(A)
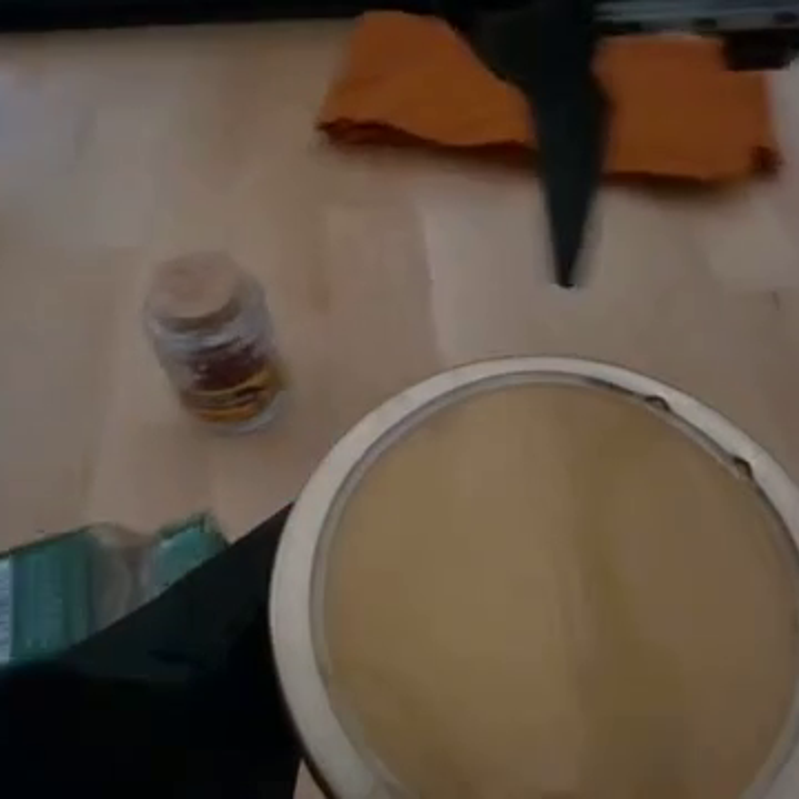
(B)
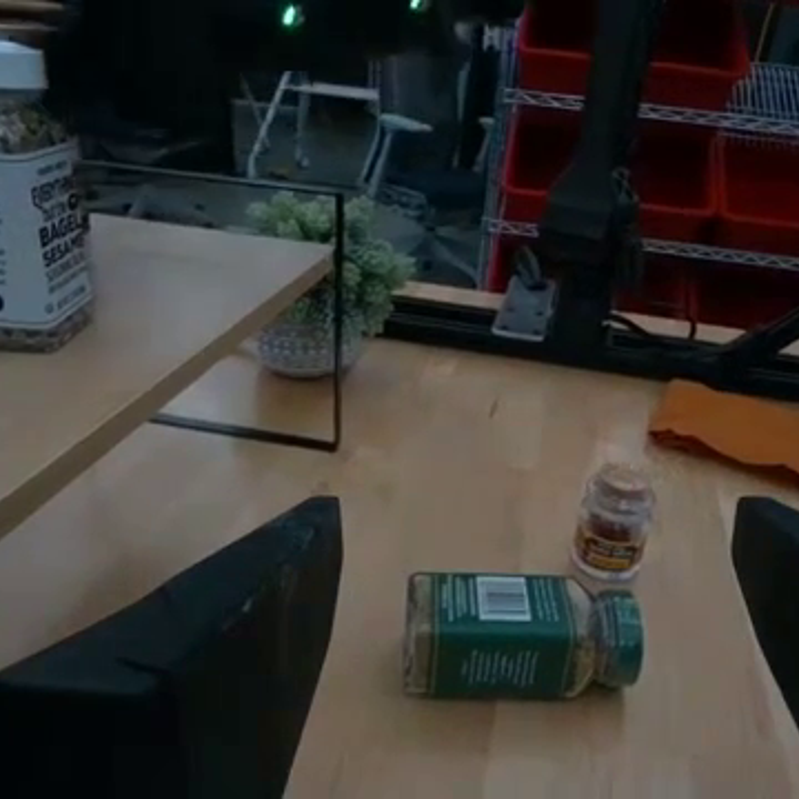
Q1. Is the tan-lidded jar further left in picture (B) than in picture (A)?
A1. No.

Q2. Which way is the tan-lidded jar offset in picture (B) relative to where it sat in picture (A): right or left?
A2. Right.

